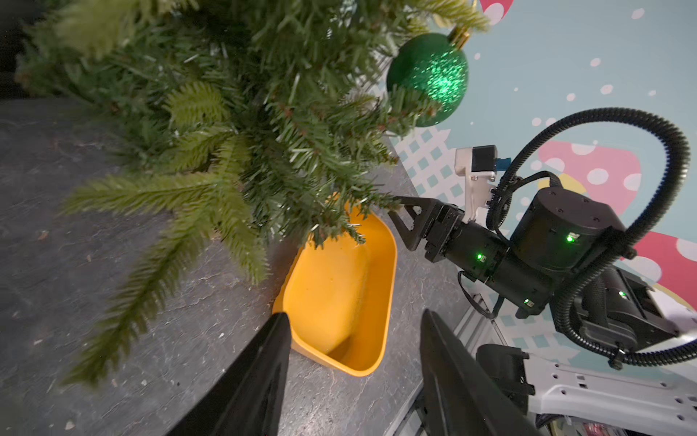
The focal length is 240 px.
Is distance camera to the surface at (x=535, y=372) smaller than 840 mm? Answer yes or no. Yes
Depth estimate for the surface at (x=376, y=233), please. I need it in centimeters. 48.2 cm
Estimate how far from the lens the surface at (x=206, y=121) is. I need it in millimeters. 173 mm
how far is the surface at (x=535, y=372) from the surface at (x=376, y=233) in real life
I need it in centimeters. 30.8 cm
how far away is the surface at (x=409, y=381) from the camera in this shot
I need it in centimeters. 42.1 cm
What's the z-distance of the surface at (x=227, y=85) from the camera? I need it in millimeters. 178 mm
